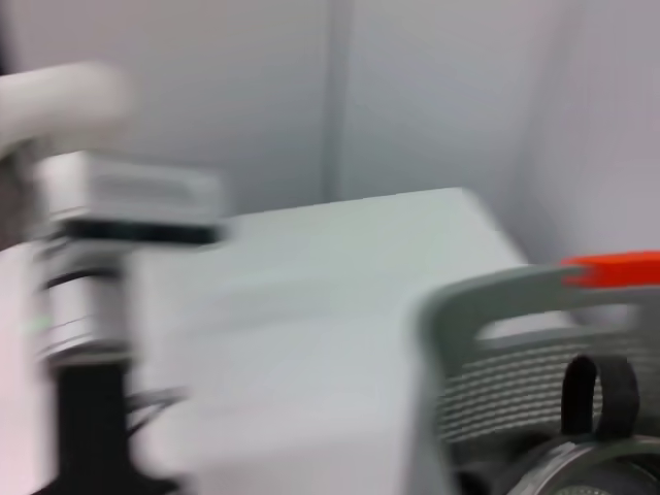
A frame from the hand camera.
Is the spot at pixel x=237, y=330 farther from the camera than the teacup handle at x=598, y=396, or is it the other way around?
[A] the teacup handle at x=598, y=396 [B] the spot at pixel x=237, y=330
[B] the spot at pixel x=237, y=330
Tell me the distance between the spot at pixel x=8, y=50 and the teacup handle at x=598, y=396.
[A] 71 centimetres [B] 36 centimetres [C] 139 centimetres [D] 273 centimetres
[A] 71 centimetres
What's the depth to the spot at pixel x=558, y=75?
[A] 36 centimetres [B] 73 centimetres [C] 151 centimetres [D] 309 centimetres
[B] 73 centimetres
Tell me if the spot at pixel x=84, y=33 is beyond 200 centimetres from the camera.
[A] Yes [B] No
[B] No
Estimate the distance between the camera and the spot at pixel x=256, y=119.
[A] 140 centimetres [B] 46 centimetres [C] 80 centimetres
[C] 80 centimetres
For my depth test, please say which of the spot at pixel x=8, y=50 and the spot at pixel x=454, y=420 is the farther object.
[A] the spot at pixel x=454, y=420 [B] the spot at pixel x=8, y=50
[B] the spot at pixel x=8, y=50
